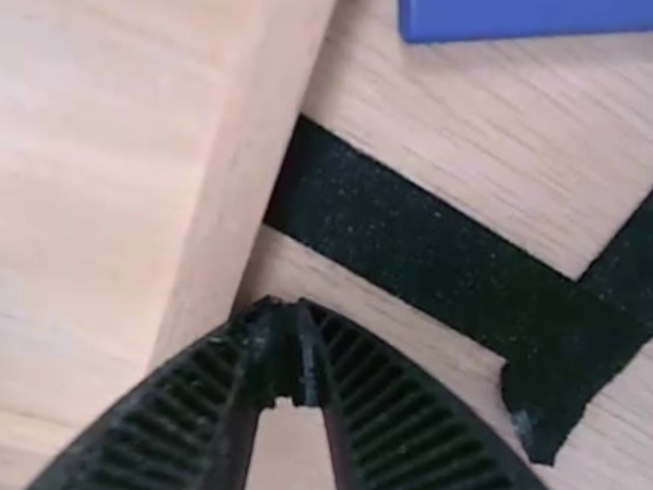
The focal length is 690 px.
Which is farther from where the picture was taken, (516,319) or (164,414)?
(516,319)

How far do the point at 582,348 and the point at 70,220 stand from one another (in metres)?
0.092

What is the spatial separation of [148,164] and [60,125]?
1.4cm

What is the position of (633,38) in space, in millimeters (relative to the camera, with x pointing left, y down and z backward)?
(-46, -31, -104)

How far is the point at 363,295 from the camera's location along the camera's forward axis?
121 millimetres

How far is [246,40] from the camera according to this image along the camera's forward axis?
10.2cm

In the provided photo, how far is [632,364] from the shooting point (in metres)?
0.128

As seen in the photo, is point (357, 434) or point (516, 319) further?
point (516, 319)

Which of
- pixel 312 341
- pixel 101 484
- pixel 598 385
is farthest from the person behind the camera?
pixel 598 385

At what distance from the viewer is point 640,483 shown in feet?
0.460

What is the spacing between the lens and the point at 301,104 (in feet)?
0.348

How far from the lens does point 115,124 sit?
0.351 ft

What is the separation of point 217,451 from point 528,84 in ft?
0.230

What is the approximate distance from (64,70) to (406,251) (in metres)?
0.061

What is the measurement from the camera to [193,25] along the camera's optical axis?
0.332ft

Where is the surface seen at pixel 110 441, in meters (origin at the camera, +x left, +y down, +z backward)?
(0.028, 0.025, -0.090)

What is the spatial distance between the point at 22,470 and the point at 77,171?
0.060 metres

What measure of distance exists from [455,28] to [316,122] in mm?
26

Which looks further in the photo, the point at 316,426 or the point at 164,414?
the point at 316,426

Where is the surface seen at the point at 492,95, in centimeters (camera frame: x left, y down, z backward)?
(-2.6, -2.3, -10.7)

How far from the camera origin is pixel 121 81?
0.104m

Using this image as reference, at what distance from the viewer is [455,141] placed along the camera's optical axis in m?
0.110

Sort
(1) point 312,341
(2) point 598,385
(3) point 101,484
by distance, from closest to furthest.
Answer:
(3) point 101,484 → (1) point 312,341 → (2) point 598,385
